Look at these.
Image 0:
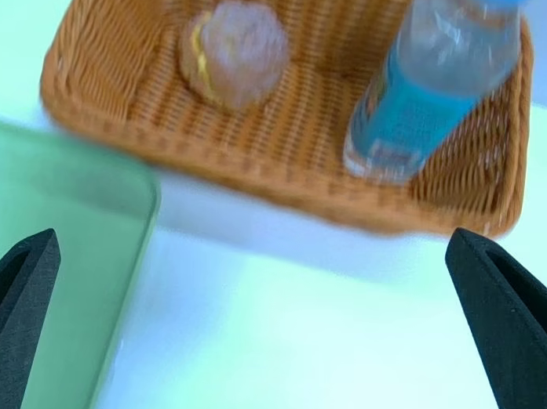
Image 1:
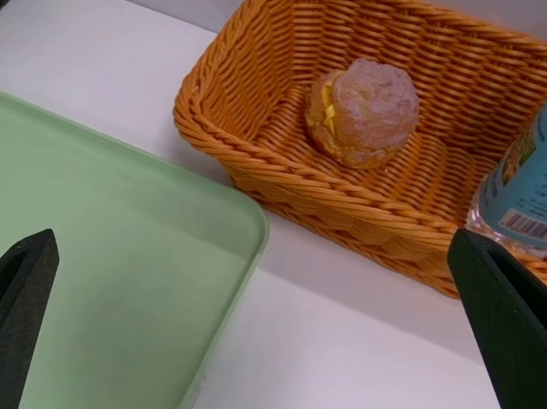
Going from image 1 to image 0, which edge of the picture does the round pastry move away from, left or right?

right

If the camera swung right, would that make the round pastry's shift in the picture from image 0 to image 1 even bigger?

no

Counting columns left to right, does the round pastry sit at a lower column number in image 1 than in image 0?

no

